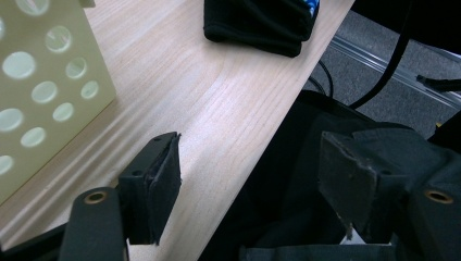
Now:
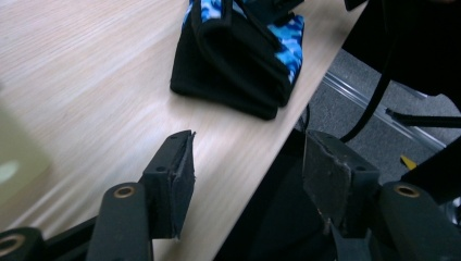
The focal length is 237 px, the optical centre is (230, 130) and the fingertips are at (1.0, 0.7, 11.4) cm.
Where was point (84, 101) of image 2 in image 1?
[134, 49]
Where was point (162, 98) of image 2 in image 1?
[198, 44]
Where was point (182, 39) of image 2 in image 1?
out of view
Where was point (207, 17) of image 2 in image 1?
out of view
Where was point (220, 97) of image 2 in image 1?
[248, 37]
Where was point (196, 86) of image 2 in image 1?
[226, 29]
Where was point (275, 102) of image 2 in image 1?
[299, 37]
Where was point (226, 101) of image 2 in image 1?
[254, 42]
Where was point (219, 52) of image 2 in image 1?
out of view
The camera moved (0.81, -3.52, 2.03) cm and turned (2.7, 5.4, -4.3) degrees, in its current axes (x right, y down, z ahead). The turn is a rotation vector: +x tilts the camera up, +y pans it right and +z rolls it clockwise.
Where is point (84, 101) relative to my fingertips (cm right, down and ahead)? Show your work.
In image 1: (134, 49)
Lens distortion: small
Corrected for the turn = (134, 49) rotated by (-2.7, -5.4, 4.3) degrees = (115, 50)
Parallax in y = 50 - 101 = -51 px
Pixels from centre = 50 - 130 = -80 px
Depth = (focal length * move down - pixels from centre * move ahead) / parallax = (237 * (-3.52) - (-80) * 2.03) / (-51) = (-834.24 - (-162.4)) / (-51) = -671.84 / (-51) = 13.2 cm
Right of the camera = (x - centre x) * depth / focal length = (84 - 230) * 13.2 / 237 = -8.1 cm
Down from the camera = (y - centre y) * depth / focal length = (101 - 130) * 13.2 / 237 = -1.6 cm
From the fingertips = (right, down, depth) - fingertips = (-8.1, -1.6, 13.2) - (1.0, 0.7, 11.4) = (-9.1, -2.3, 1.8) cm
Between the fingers? no
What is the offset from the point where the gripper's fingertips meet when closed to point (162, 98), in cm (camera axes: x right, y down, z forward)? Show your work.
In image 1: (198, 44)
Lens distortion: small
Corrected for the turn = (198, 44) rotated by (-2.7, -5.4, 4.3) degrees = (182, 52)
Parallax in y = 52 - 98 = -46 px
Pixels from centre = 52 - 130 = -78 px
Depth = (focal length * move down - pixels from centre * move ahead) / parallax = (237 * (-3.52) - (-78) * 2.03) / (-46) = (-834.24 - (-158.34)) / (-46) = -675.9 / (-46) = 14.7 cm
Right of the camera = (x - centre x) * depth / focal length = (162 - 230) * 14.7 / 237 = -4.2 cm
Down from the camera = (y - centre y) * depth / focal length = (98 - 130) * 14.7 / 237 = -2.0 cm
From the fingertips = (right, down, depth) - fingertips = (-4.2, -2.0, 14.7) - (1.0, 0.7, 11.4) = (-5.2, -2.7, 3.3) cm
Between the fingers? no
